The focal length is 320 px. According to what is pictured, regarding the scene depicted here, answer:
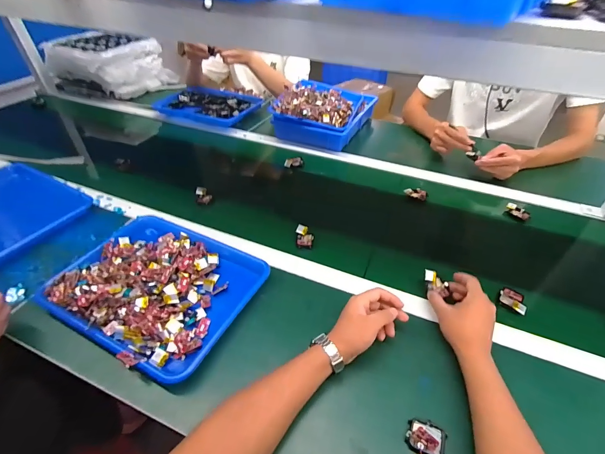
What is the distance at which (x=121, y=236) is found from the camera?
2.149 ft

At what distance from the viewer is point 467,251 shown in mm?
773

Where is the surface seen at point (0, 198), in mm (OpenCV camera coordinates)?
(-755, -69, 846)

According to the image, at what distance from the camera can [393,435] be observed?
400mm

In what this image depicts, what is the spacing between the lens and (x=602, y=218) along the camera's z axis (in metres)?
0.698

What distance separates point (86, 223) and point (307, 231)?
1.586ft

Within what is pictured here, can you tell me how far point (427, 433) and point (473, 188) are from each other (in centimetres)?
58.3

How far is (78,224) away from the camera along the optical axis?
0.717 m

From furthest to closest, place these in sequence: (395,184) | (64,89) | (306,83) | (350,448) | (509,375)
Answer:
(64,89) > (306,83) > (395,184) > (509,375) > (350,448)

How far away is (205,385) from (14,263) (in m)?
0.456

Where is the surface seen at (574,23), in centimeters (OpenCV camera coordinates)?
(26.8, -19.9, 30.7)

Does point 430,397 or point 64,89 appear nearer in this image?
point 430,397

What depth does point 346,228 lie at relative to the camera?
831mm

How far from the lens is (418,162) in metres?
0.983

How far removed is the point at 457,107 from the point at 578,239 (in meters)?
0.534

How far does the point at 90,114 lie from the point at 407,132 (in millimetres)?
1264

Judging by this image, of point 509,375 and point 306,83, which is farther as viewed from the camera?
point 306,83

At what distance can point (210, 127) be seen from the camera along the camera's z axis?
1052 mm

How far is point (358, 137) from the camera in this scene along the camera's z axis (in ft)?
3.410

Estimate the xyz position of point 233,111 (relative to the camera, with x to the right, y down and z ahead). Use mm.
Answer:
(-223, -374, 1067)

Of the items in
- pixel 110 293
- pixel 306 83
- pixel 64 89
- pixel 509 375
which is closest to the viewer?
pixel 509 375

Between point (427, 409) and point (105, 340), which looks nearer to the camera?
point (427, 409)

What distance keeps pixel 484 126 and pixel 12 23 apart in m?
1.517
